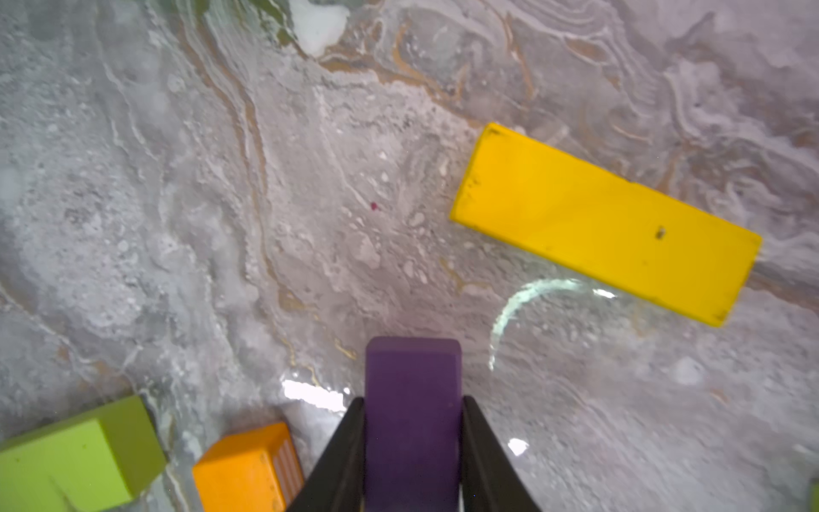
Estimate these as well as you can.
Measured from the camera, the orange block at (x=248, y=477) is 0.097 m away.
The span of the yellow block at (x=535, y=198) along its longest direction is 0.091 m.
The estimated depth of the purple block at (x=413, y=367) from the camera is 0.085 m.
